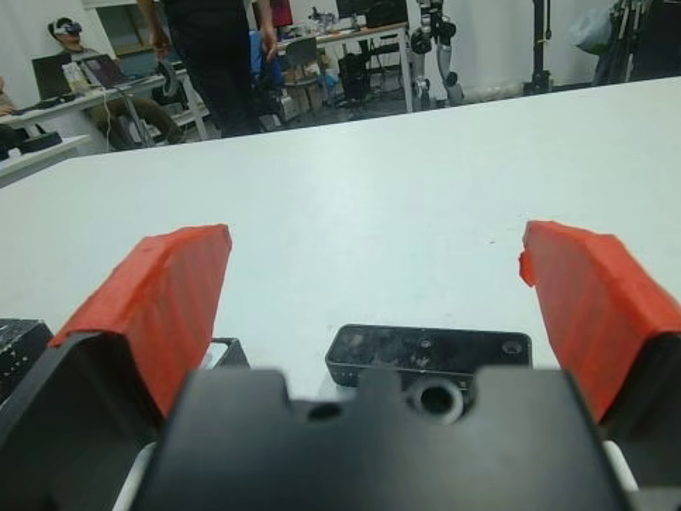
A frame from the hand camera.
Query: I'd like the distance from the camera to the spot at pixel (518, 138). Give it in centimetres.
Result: 42.9 centimetres
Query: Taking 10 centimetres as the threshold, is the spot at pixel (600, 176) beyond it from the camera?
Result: Yes
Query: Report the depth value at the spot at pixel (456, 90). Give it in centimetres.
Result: 225.2 centimetres
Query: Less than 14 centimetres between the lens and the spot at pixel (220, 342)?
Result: No
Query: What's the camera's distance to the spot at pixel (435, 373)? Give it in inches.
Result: 6.5 inches
